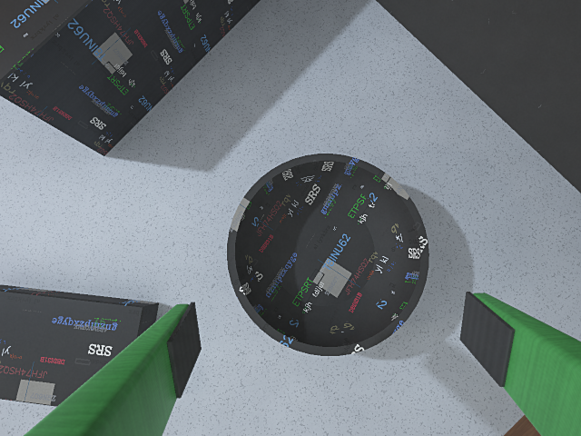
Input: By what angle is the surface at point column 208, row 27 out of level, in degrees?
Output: About 90°.
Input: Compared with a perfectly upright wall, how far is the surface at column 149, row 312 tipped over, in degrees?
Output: About 0°.
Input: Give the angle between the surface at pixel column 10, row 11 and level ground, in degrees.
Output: About 0°.
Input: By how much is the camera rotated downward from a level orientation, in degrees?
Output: About 80°.
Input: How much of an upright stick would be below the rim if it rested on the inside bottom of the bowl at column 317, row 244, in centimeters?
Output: About 3 cm.
